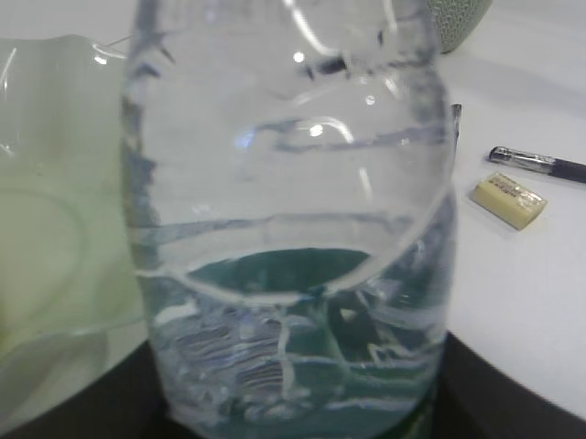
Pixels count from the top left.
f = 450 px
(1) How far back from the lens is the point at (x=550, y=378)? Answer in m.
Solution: Roughly 0.185 m from the viewpoint.
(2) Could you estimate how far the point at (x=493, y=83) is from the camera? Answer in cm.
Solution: Approximately 37.7 cm.
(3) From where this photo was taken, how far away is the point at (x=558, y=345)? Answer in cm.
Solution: I'd say 19.7 cm.
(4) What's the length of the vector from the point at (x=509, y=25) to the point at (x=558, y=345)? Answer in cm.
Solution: Approximately 39.7 cm.
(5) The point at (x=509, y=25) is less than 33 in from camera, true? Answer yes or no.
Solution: yes
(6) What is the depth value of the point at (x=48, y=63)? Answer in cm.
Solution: Depth: 24.0 cm.
